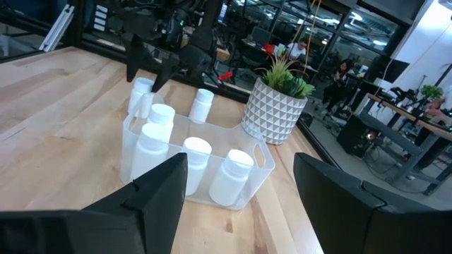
<question>how far away is the potted plant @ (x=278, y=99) from the gripper's fingertips in x, y and z? use centimetres and camera axes x forward, y left, z up, measuring from the fingertips.</question>
<answer>[39.9, -11.0, 7.9]</answer>
